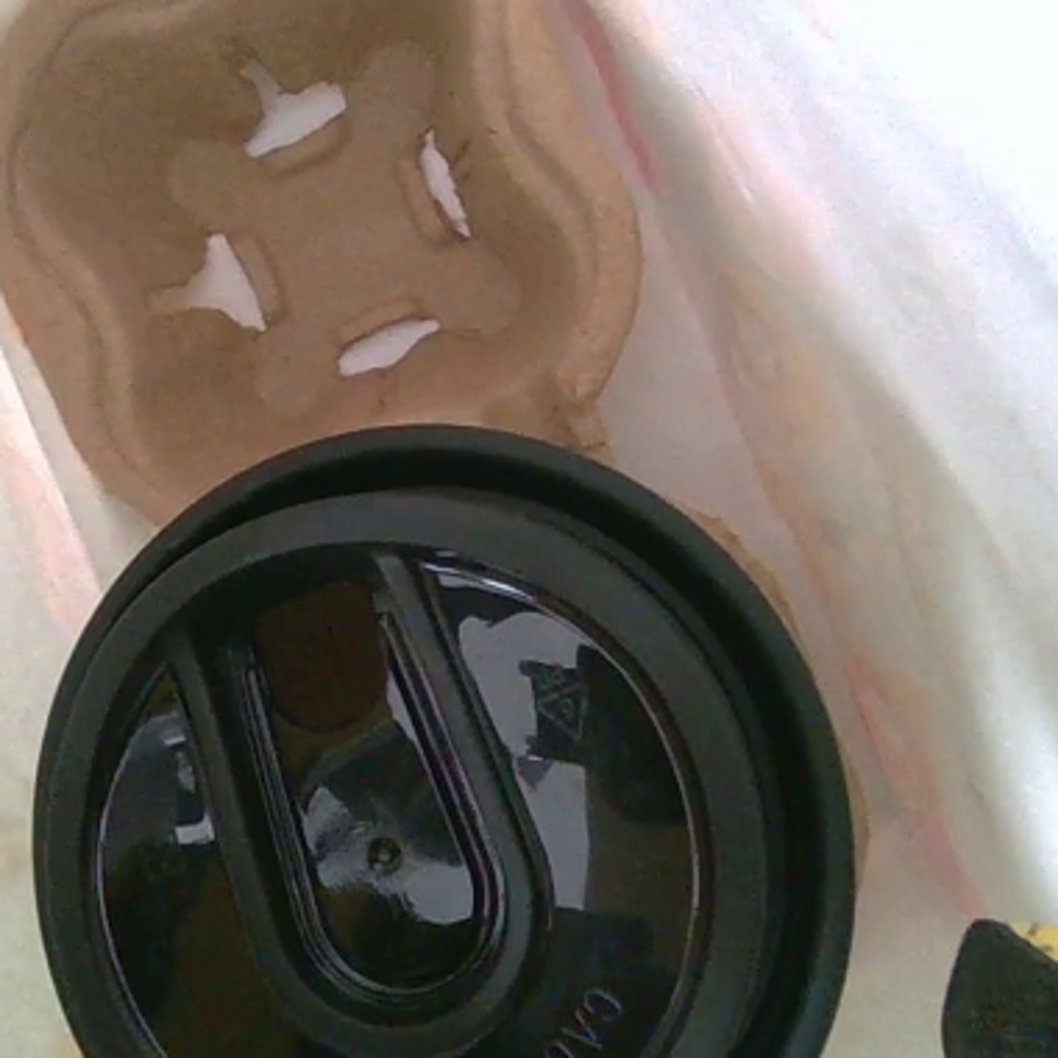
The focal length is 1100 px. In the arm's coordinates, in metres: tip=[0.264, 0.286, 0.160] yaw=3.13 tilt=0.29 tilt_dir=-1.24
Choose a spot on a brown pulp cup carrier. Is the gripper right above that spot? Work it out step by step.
Brown pulp cup carrier: at (121, 98)
Where the gripper would land: (472, 611)
Offset right in the image ≈ -0.059 m
Offset up in the image ≈ 0.099 m
Image right, in the arm's axes = (cos(yaw), sin(yaw)) = (cos(3.13), sin(3.13)) = (-1.000, 0.012)
Image up, in the arm's axes = (-sin(yaw), cos(yaw)) = (-0.012, -1.000)
Move = offset right · image right + offset up · image up = -0.059 · (-1.000, 0.012) + 0.099 · (-0.012, -1.000) = (0.058, -0.100) m
New position = tip + move = (0.264, 0.286) + (0.058, -0.100) = (0.322, 0.186) m
Distance to move = √(0.058² + (-0.100)²) = 0.116 m
Lined up (within 0.02 m)? 0.116 ≥ 0.02, so no
